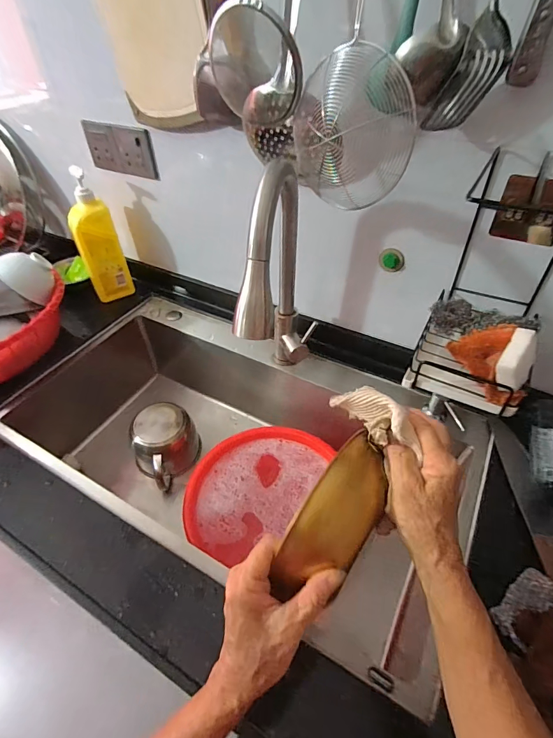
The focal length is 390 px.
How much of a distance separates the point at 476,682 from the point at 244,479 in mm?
502

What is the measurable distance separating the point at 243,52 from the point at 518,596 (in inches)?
30.82

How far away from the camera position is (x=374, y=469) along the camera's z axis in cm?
34.6

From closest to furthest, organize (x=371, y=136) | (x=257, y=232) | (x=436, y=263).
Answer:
(x=257, y=232)
(x=371, y=136)
(x=436, y=263)

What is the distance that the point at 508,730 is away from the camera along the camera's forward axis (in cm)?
25.1

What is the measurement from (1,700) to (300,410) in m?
1.59

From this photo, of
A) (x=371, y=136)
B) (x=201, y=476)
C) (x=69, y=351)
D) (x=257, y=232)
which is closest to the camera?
(x=257, y=232)

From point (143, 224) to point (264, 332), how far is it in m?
0.58

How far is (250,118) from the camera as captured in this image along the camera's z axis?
1.778 feet

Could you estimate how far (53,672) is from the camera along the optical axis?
1.46 meters

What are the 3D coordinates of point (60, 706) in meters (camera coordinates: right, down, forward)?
(-0.813, 1.267, 1.450)

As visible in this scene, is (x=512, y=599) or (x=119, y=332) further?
(x=119, y=332)

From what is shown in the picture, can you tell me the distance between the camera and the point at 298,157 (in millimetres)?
517

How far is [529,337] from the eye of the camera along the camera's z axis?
0.43m

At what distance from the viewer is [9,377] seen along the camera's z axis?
0.73 metres

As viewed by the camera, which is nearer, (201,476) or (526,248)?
(526,248)

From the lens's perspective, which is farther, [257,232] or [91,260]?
[91,260]

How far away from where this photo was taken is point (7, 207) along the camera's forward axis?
0.95m

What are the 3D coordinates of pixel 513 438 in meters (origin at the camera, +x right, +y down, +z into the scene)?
(0.379, 0.112, 0.618)

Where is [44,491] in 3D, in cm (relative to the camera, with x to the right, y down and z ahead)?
(-35.0, 18.5, 58.3)

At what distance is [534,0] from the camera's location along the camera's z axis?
0.36 metres

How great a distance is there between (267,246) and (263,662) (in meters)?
0.39

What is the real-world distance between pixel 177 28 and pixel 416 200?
419 millimetres
